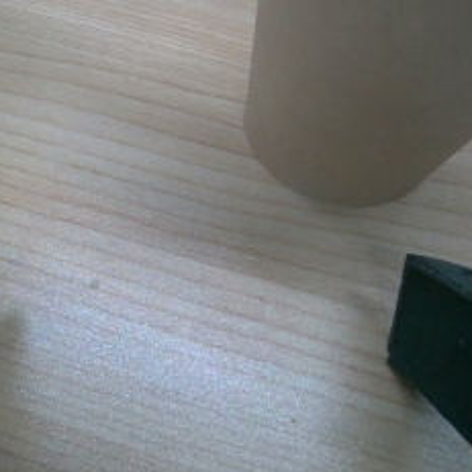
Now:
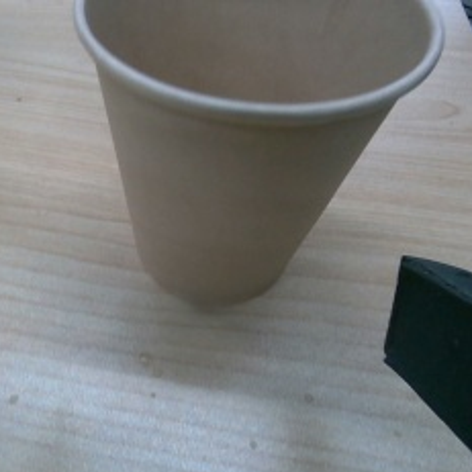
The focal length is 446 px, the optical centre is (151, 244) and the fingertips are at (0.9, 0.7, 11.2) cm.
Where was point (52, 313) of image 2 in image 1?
[141, 193]
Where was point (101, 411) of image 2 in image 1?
[200, 309]
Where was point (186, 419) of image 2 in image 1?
[300, 330]
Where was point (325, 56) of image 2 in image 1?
out of view
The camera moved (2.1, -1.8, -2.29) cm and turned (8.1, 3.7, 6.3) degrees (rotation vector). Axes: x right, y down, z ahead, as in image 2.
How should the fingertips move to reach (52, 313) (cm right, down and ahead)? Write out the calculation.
In image 1: (141, 193)
Lens distortion: small
Corrected for the turn = (141, 193) rotated by (-8.1, -3.7, -6.3) degrees = (110, 259)
Shift in x = 110 - 52 = 58 px
Pixels from centre = 110 - 151 = -41 px
Depth = (focal length * move right - pixels from centre * move ahead) / shift = (446 * 2.1 - (-41) * (-2.29)) / 58 = (936.6 - 93.89) / 58 = 842.71 / 58 = 14.5 cm
Right of the camera = (x - centre x) * depth / focal length = (52 - 151) * 14.5 / 446 = -3.2 cm
Down from the camera = (y - centre y) * depth / focal length = (313 - 244) * 14.5 / 446 = 2.2 cm
Offset = (right, down, depth) - fingertips = (-3.2, 2.2, 14.5) - (0.9, 0.7, 11.2) = (-4.1, 1.5, 3.3) cm
Between the fingers? no
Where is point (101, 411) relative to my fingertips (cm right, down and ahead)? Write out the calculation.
In image 1: (200, 309)
Lens distortion: small
Corrected for the turn = (200, 309) rotated by (-8.1, -3.7, -6.3) degrees = (183, 370)
Shift in x = 183 - 101 = 82 px
Pixels from centre = 183 - 151 = 32 px
Depth = (focal length * move right - pixels from centre * move ahead) / shift = (446 * 2.1 - 32 * (-2.29)) / 82 = (936.6 - (-73.28)) / 82 = 1009.88 / 82 = 12.3 cm
Right of the camera = (x - centre x) * depth / focal length = (101 - 151) * 12.3 / 446 = -1.4 cm
Down from the camera = (y - centre y) * depth / focal length = (411 - 244) * 12.3 / 446 = 4.6 cm
Offset = (right, down, depth) - fingertips = (-1.4, 4.6, 12.3) - (0.9, 0.7, 11.2) = (-2.3, 3.9, 1.1) cm
Between the fingers? no
